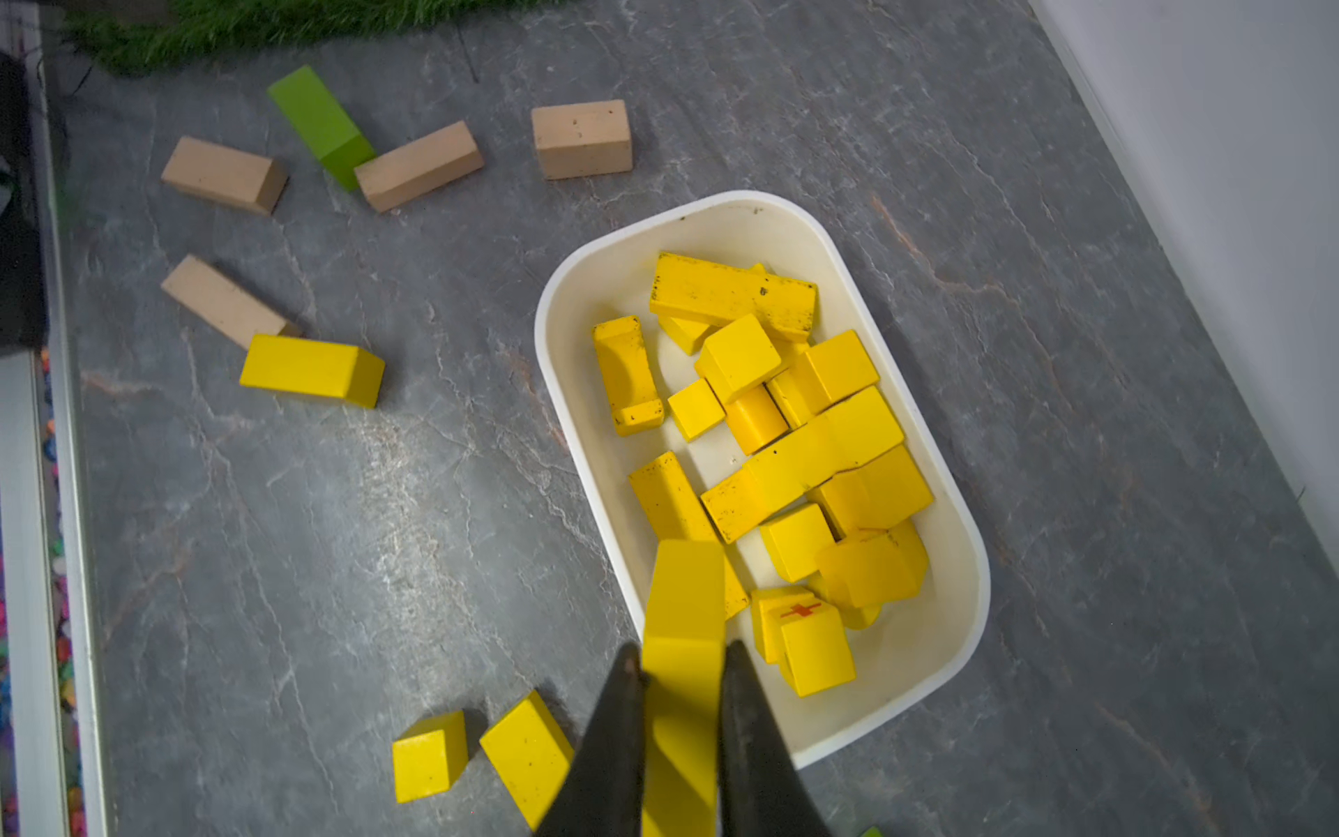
[request] Not the length, the width: how wide is the long bar at (311, 371) (mm)? Just the number.
[reply] 29
[request] how far is the shorter bar at (528, 755) from the desk at (361, 544) in real life
(Unit: mm) Just the number.
[reply] 142
